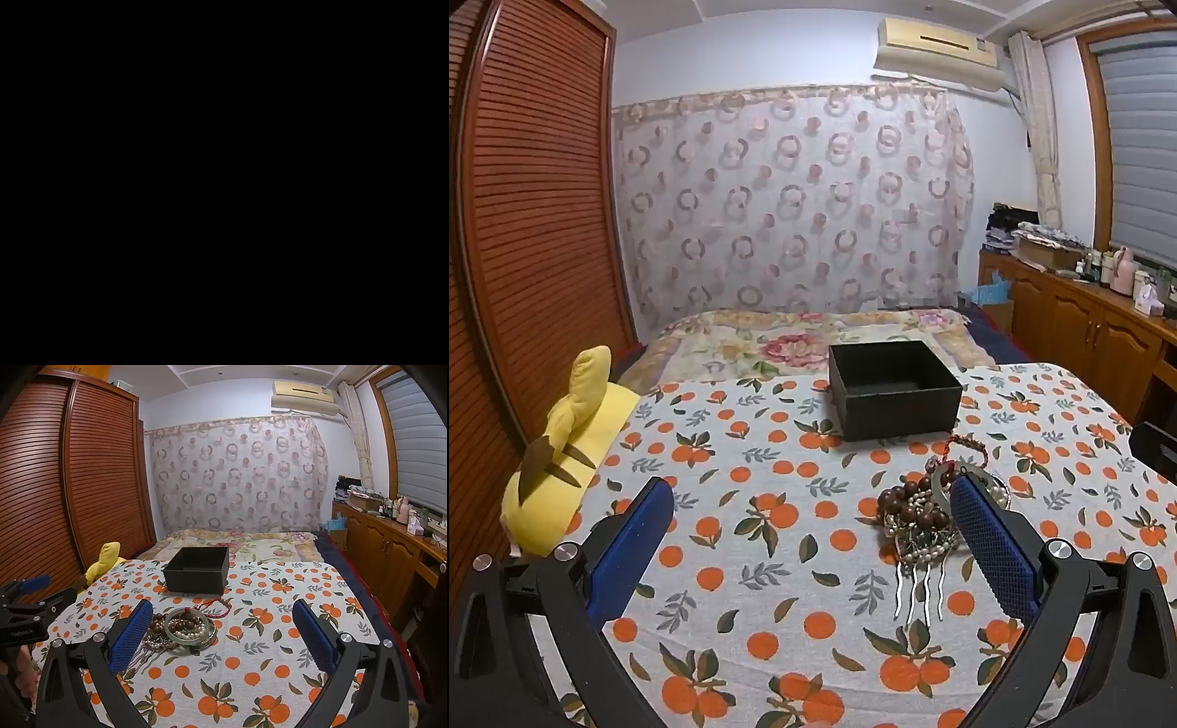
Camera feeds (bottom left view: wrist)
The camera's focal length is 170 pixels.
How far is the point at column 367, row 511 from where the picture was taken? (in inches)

Looks like 46.6 inches.

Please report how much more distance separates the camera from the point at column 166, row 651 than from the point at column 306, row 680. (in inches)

It's 2.7 inches deeper.

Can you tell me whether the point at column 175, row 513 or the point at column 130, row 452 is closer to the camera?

That would be the point at column 130, row 452.

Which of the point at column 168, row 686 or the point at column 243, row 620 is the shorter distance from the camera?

The point at column 168, row 686 is nearer.

